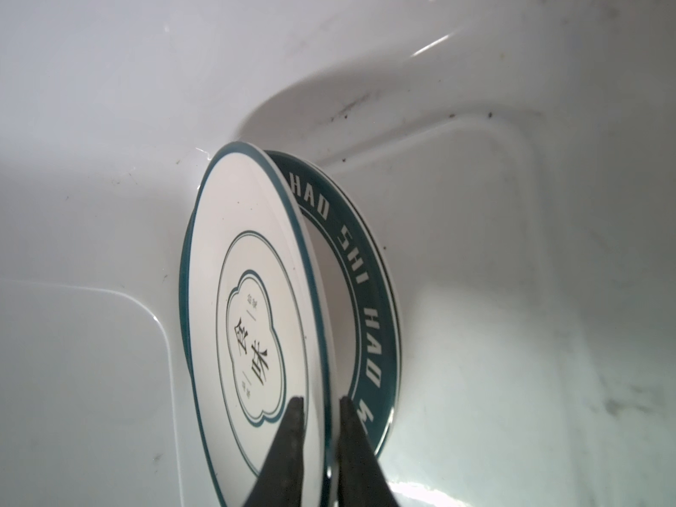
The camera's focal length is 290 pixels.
Operator: In tool terms, how much left/right and up/down until the tool tip points at the lettered plate at (x=372, y=313)? Answer in a sentence.
Robot: Move the gripper 0.023 m to the right and 0.013 m up.
Operator: What is the projected distance from the fingertips to the lettered plate at (x=372, y=313) along the approach direction? Tell me briefly.
Robot: 0.030 m.
